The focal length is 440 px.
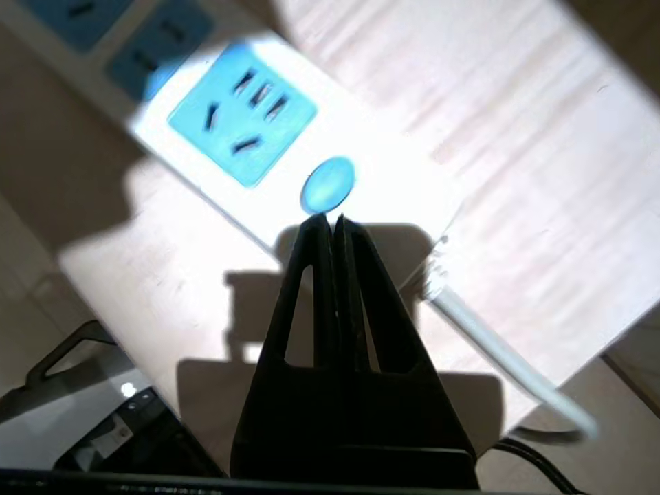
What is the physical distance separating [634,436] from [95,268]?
0.987 meters

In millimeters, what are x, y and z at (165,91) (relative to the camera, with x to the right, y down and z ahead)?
(-52, -49, 135)

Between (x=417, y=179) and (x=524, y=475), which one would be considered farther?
(x=524, y=475)

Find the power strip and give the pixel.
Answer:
[261, 152]

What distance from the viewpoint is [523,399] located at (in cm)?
14.7

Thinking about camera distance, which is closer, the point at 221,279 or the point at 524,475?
the point at 221,279

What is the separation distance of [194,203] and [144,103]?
0.035 metres

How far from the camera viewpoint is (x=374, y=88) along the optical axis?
0.154 m

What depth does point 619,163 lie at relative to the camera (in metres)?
0.159

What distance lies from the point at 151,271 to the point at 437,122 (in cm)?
10.8

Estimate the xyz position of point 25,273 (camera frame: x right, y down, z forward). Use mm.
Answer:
(-640, 55, 879)

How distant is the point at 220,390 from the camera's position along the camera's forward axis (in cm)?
14.4

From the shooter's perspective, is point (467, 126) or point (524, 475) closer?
point (467, 126)

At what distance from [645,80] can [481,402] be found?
122 mm

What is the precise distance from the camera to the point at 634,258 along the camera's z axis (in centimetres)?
15.8

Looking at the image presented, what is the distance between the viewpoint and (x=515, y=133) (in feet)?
0.507

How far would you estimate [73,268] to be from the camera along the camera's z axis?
14.7cm

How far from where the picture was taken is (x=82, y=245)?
0.482 feet
